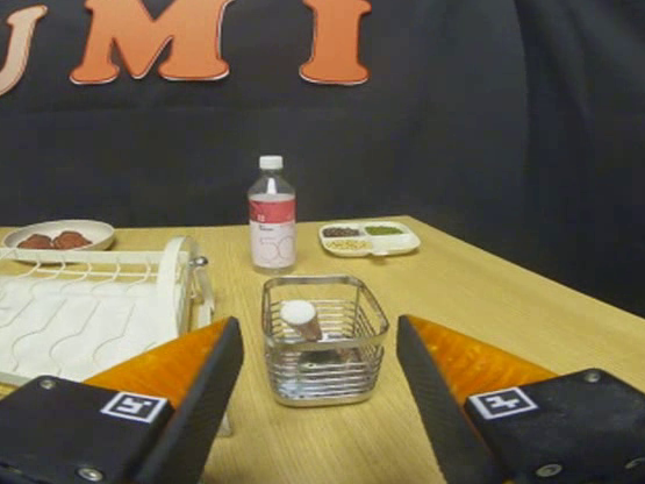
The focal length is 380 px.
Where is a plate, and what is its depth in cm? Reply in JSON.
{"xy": [377, 242], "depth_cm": 59.7}
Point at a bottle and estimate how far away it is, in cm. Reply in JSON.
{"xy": [274, 196], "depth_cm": 47.4}
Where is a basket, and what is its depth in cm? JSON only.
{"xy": [321, 370], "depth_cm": 22.4}
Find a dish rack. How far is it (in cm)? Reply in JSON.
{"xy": [15, 314], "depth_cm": 28.8}
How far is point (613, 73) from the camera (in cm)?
57.3
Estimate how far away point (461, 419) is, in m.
0.071
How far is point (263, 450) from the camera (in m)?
0.176
